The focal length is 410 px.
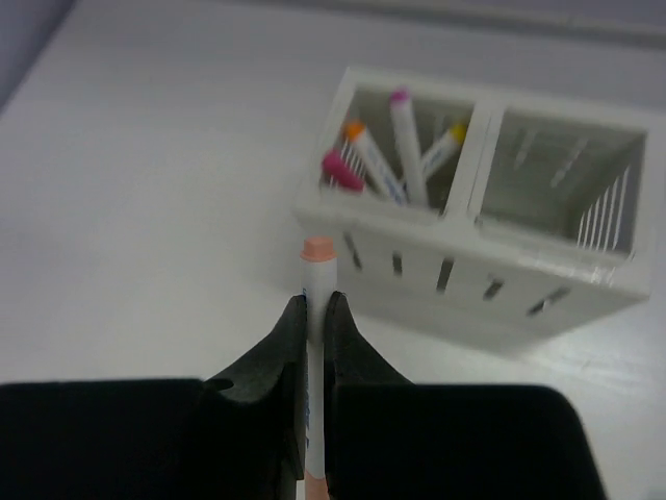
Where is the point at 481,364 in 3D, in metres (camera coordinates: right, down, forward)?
(0.113, 0.085, 0.315)

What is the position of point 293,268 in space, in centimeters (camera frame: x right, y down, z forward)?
(-3.7, 1.4, 37.4)

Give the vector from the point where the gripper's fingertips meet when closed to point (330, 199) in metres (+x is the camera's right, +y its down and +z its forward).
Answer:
(0.002, -0.051, 0.099)

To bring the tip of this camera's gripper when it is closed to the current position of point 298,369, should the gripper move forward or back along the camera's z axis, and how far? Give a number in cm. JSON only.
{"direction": "back", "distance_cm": 6.3}

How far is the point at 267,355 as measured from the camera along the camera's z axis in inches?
3.63

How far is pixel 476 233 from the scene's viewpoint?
224mm

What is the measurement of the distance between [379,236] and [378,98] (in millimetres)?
97

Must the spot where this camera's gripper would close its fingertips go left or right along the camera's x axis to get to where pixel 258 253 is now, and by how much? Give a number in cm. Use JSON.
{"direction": "left", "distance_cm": 6.6}

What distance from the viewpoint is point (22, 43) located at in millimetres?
525

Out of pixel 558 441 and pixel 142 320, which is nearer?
pixel 558 441

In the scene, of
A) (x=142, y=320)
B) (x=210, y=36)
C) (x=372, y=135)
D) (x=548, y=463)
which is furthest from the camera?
(x=210, y=36)

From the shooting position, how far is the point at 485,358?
1.039 feet

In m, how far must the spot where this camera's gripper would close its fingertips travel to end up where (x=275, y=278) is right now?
0.229

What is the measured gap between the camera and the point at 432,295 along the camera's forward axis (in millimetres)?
307

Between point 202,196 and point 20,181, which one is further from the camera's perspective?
point 20,181

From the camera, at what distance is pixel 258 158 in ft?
1.409

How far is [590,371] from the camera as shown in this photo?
301 millimetres

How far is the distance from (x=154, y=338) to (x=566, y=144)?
35.6 cm

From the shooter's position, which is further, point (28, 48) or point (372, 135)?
point (28, 48)

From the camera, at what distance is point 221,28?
0.525 meters

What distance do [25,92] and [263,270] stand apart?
44.3 centimetres

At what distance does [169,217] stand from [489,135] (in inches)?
12.51

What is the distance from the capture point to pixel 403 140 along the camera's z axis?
257mm

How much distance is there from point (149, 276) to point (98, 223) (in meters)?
0.096

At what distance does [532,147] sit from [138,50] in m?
0.513

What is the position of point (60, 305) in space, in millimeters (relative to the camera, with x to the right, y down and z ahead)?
(-271, 52, 402)

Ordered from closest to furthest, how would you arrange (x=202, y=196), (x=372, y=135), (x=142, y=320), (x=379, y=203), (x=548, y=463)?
(x=548, y=463), (x=379, y=203), (x=372, y=135), (x=142, y=320), (x=202, y=196)
